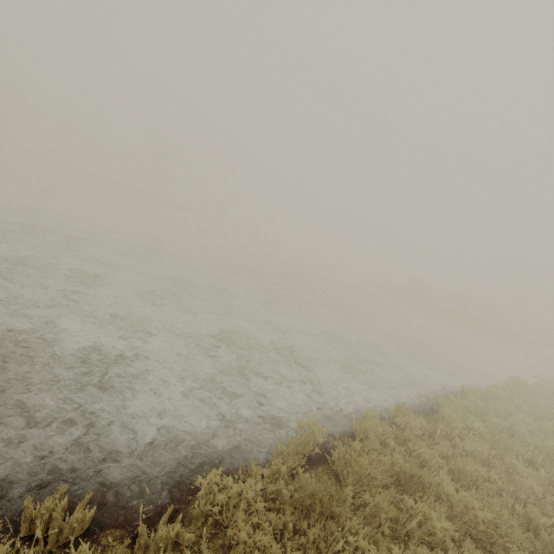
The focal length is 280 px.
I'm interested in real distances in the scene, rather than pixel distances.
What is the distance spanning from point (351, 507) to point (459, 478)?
3069 millimetres

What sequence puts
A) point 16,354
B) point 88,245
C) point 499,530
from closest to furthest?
point 499,530
point 16,354
point 88,245

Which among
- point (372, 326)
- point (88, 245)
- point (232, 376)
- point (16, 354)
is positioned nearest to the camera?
point (16, 354)

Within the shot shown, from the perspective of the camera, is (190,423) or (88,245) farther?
(88,245)

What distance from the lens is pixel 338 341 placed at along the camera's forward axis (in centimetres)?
1161

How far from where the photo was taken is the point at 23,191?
67.6 ft

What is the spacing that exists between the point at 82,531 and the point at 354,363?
8577 millimetres

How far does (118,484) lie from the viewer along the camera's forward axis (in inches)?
140

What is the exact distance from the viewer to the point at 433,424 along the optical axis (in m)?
7.41

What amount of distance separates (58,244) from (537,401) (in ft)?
67.2

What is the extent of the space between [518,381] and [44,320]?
17795 millimetres

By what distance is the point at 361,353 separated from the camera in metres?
11.1

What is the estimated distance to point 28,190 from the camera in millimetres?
21844

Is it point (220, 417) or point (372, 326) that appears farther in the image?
point (372, 326)

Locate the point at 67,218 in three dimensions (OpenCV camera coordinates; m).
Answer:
(-12.47, -3.47, 16.45)

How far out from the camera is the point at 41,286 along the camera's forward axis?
782cm

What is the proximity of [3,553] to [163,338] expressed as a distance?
17.0 ft

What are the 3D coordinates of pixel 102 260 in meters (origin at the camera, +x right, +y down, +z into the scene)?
(-7.26, -0.70, 11.53)

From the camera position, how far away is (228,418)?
5375 millimetres

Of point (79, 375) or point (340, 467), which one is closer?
point (340, 467)

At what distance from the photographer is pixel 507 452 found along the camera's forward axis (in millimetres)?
6312
